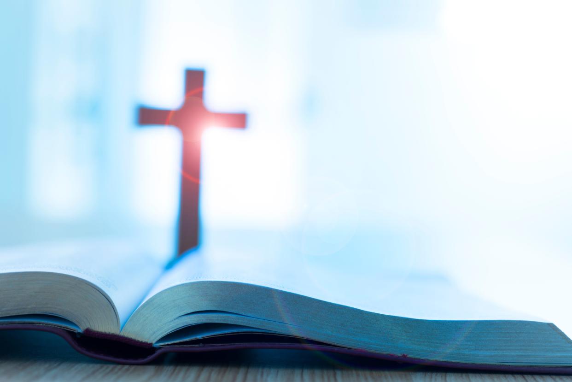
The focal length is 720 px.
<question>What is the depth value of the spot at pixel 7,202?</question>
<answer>18.3 inches.</answer>
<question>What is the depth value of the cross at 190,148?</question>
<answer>17.5 inches.</answer>
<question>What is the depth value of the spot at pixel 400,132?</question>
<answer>17.7 inches.</answer>
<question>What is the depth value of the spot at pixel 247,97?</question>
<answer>18.0 inches.</answer>
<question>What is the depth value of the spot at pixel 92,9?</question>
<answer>18.3 inches.</answer>
